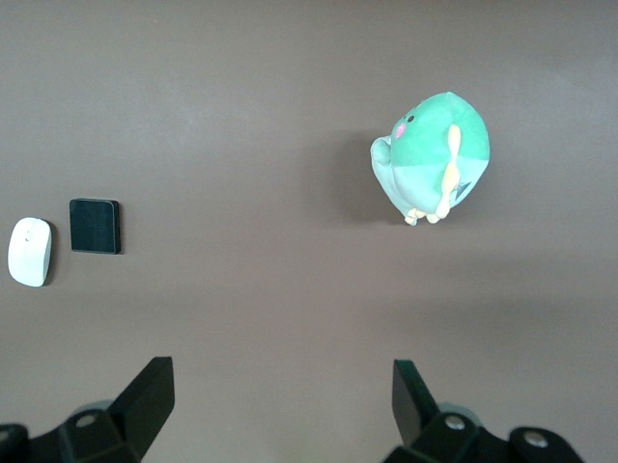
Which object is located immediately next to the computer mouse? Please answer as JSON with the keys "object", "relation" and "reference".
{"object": "black square-shaped item", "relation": "next to", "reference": "computer mouse"}
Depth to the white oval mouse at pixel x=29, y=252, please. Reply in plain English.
The depth at the white oval mouse at pixel x=29, y=252 is 58.8 centimeters.
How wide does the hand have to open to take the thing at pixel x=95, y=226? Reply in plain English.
Edge to edge, the thing at pixel x=95, y=226 spans 7.7 centimeters.
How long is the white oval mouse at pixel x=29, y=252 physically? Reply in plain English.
The actual length of the white oval mouse at pixel x=29, y=252 is close to 11.2 centimeters.
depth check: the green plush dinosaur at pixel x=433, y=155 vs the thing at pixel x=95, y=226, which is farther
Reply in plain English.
For the green plush dinosaur at pixel x=433, y=155 versus the thing at pixel x=95, y=226, the deeper object is the thing at pixel x=95, y=226.
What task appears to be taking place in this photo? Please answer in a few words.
Possibly picking up tabletop objects.
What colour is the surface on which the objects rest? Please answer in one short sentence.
The surface is a brownish grey.
